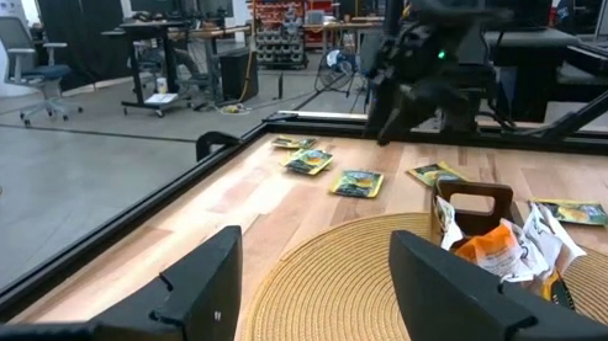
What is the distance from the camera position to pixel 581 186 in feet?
1.782

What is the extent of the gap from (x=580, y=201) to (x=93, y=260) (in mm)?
573

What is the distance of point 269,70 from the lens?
197.19 inches

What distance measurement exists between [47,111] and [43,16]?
0.910m

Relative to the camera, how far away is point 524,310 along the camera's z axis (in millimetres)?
66

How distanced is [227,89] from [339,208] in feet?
12.360

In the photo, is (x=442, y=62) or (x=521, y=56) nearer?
(x=442, y=62)

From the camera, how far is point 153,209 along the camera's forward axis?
19.25 inches

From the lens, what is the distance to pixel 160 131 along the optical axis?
3298mm

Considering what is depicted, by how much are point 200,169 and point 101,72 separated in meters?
4.296

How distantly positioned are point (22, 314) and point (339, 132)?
0.566 m

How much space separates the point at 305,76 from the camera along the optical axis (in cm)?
477.9

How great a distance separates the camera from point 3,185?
2438 mm

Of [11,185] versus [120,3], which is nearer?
[11,185]

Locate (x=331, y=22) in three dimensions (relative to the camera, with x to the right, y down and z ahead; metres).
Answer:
(0.294, -1.640, 4.466)

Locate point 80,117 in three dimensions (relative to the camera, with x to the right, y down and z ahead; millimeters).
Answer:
(-2143, -508, 3718)

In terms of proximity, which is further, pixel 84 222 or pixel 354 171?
pixel 84 222

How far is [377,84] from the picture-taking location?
0.537 metres

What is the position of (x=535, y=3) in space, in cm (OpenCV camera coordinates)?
(60.2, -43.6, 106.6)

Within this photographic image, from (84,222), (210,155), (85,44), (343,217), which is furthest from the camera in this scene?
(85,44)

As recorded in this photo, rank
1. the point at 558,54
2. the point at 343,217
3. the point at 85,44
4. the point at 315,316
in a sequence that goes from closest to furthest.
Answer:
the point at 315,316 < the point at 343,217 < the point at 558,54 < the point at 85,44

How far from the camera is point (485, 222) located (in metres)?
0.366

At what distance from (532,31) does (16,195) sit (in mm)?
2685
